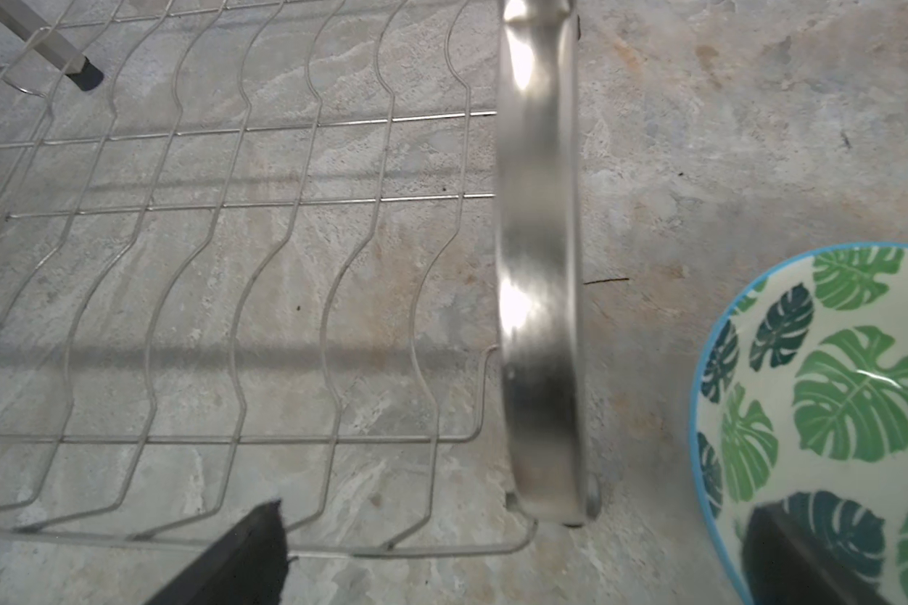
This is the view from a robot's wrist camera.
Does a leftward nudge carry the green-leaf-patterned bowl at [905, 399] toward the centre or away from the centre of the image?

toward the centre

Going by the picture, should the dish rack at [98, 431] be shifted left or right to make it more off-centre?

left

